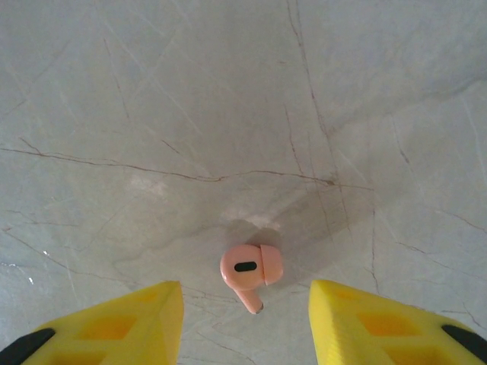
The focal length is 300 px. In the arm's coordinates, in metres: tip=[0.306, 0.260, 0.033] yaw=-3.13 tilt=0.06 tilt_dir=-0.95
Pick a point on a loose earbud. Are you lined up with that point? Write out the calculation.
Loose earbud: at (249, 268)
Where the gripper would land: (245, 270)
Gap right in the image ≈ 0.002 m
Gap up in the image ≈ 0.001 m
Image right, in the arm's axes = (cos(yaw), sin(yaw)) = (cos(-3.13), sin(-3.13)) = (-1.000, -0.012)
Image up, in the arm's axes = (-sin(yaw), cos(yaw)) = (0.012, -1.000)
Move = gap right · image right + gap up · image up = 0.002 · (-1.000, -0.012) + 0.001 · (0.012, -1.000) = (-0.002, -0.001) m
Target = tip + move = (0.306, 0.260) + (-0.002, -0.001) = (0.304, 0.259) m
Length of the move = √((-0.002)² + (-0.001)²) = 0.002 m
Lined up (within 0.02 m)? 0.002 < 0.02, so yes
